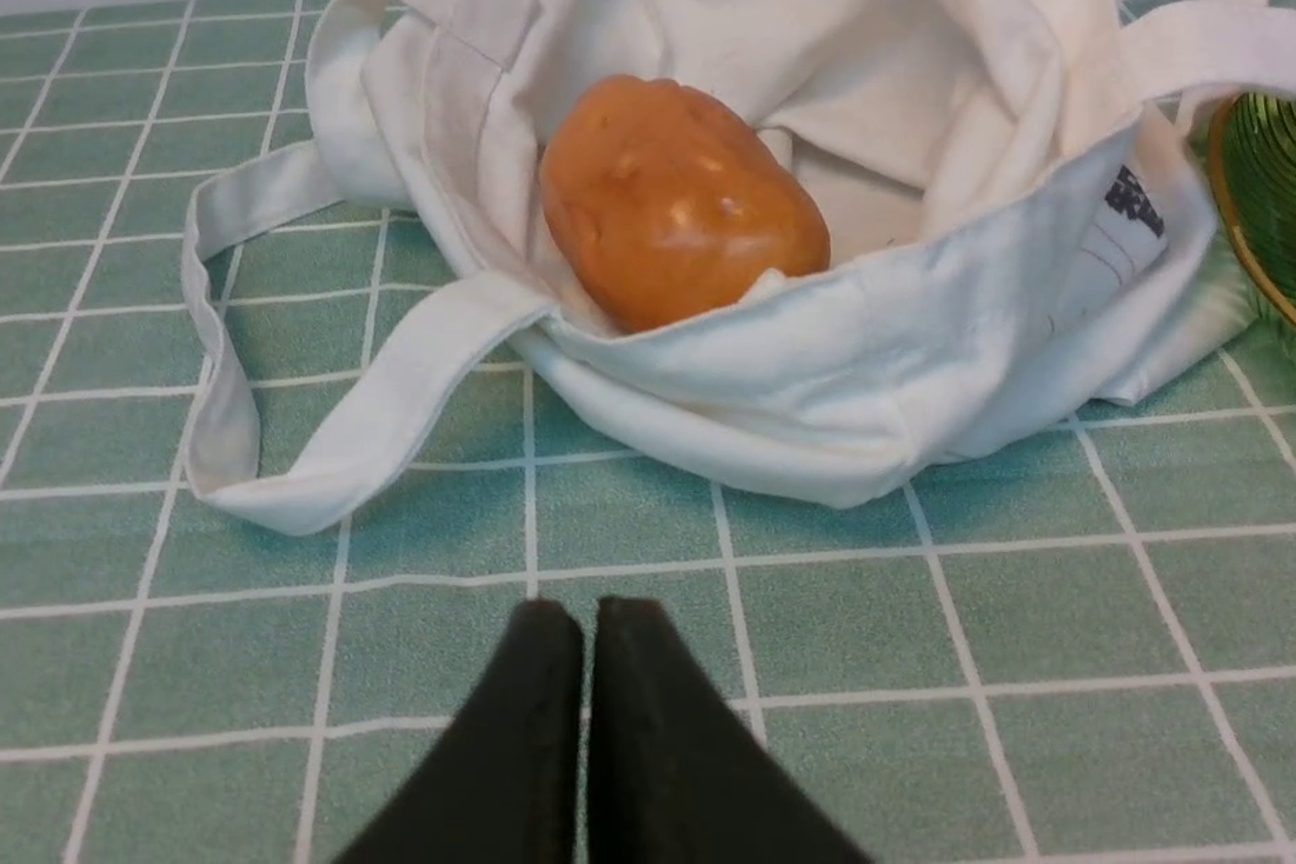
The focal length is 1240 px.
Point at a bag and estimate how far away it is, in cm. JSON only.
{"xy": [859, 355], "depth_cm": 26.5}
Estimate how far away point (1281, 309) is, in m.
0.291
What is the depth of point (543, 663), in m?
0.100
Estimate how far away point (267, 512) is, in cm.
28.6
